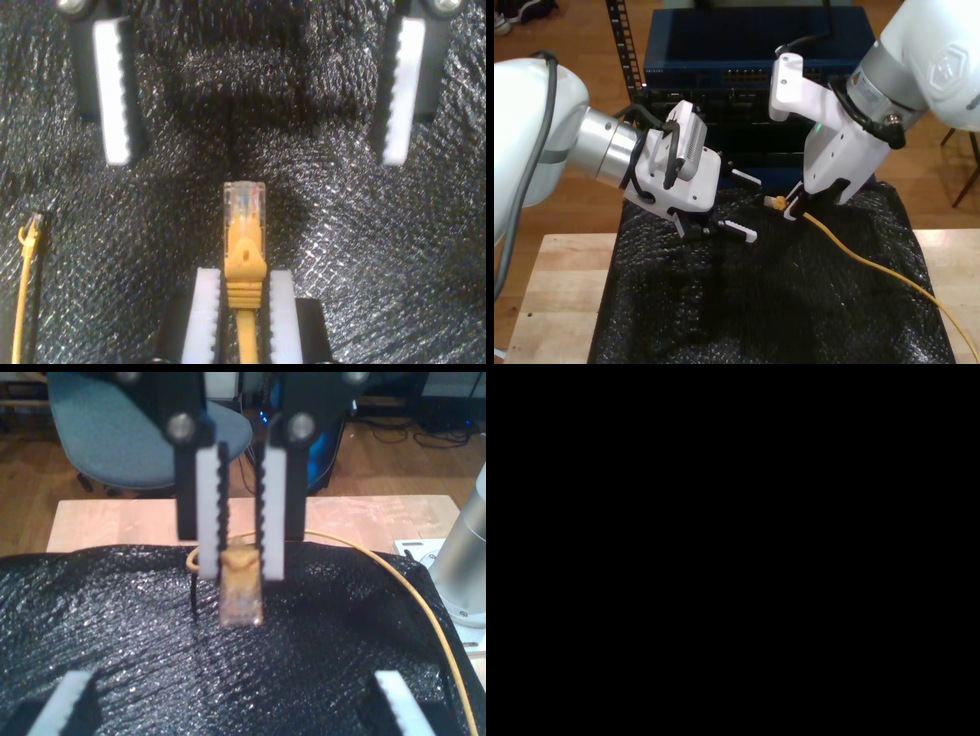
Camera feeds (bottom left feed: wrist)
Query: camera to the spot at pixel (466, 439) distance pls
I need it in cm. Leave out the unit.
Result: 243.8
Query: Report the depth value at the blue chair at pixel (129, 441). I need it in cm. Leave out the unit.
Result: 126.3
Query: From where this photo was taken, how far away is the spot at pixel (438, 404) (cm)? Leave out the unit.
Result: 256.8
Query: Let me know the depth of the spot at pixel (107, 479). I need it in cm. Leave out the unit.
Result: 117.1
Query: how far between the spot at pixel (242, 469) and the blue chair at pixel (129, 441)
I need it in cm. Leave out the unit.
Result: 88.4
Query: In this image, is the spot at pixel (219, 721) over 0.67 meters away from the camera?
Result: No.
